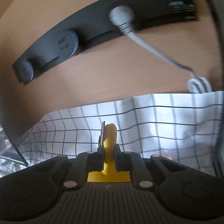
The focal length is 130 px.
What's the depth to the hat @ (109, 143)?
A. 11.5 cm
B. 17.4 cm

A

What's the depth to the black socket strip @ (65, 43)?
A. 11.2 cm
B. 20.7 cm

B

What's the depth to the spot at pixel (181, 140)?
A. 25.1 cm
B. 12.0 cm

A

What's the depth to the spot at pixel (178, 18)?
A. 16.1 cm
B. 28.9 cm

A

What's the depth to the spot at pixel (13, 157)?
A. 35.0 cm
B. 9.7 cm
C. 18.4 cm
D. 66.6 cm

A

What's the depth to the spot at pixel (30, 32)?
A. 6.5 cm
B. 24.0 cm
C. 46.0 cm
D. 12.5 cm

B

